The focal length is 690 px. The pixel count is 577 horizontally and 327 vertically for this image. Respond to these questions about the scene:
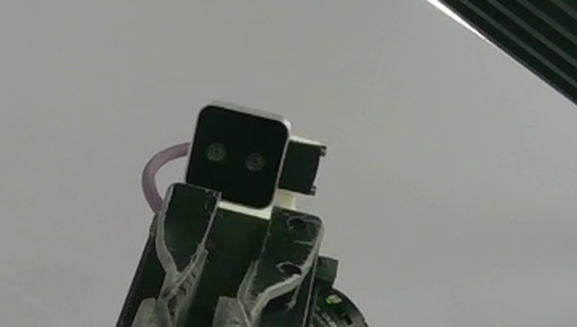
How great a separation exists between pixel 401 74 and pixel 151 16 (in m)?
0.303

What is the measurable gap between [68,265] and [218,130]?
541 mm

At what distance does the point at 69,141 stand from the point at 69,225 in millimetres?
99

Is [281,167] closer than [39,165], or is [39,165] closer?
[281,167]

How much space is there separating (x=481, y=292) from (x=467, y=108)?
0.214 meters

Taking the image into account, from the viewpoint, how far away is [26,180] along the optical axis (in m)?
0.798

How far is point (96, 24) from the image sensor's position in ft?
2.714

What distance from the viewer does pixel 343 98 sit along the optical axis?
0.835m

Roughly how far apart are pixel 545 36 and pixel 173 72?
8.050 ft

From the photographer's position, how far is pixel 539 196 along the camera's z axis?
836mm

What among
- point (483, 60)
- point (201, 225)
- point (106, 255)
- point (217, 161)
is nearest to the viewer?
point (201, 225)

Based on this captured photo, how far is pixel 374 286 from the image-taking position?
2.652 ft

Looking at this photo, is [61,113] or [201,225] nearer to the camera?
[201,225]

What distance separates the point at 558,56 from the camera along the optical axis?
304.5 cm

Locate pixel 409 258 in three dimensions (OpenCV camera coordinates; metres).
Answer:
(0.138, 0.111, 0.816)

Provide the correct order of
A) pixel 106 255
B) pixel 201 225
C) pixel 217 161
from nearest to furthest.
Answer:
pixel 201 225 < pixel 217 161 < pixel 106 255

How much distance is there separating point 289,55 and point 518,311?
0.398 metres

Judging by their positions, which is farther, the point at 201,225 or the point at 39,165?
the point at 39,165

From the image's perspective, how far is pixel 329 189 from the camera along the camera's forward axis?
0.820 meters

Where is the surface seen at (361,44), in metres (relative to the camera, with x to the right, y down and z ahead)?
(0.082, -0.138, 0.845)

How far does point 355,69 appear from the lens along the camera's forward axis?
840 millimetres

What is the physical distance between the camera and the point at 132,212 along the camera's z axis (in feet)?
2.629

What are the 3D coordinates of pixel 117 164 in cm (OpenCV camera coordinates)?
(-20.3, 0.1, 80.7)
